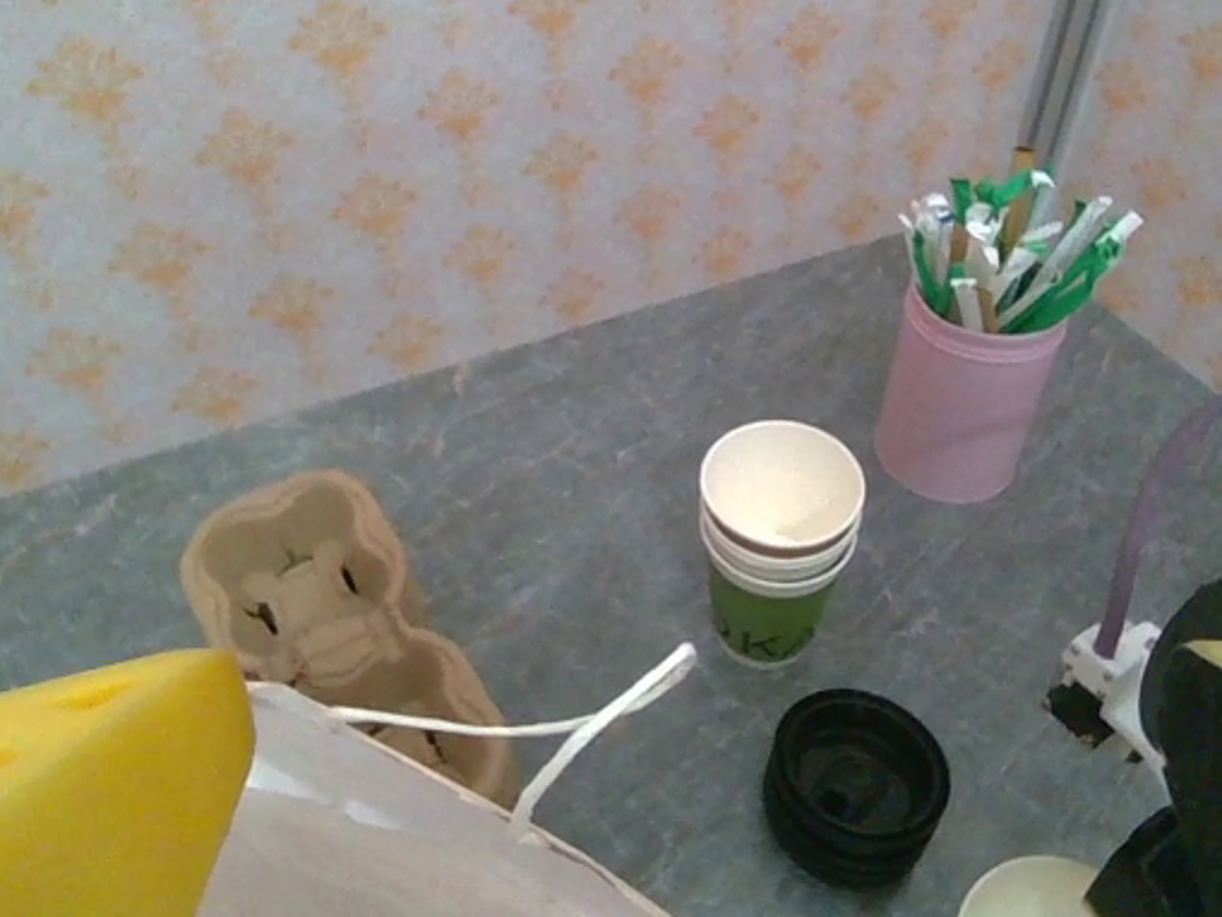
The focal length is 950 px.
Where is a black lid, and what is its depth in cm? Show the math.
Pixel: (860, 786)
Edges: (809, 873), (894, 703)
Apparent size = √((894 − 809)² + (873 − 703)²) = 190 px
Actual size ≈ 9.6 cm
Depth = focal length × actual size / apparent size = 950 × 9.6 / 190 = 48.0 cm
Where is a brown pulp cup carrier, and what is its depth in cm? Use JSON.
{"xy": [294, 572], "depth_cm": 53.6}
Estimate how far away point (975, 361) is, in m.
0.59
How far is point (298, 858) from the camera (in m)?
0.29
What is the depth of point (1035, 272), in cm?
56.7
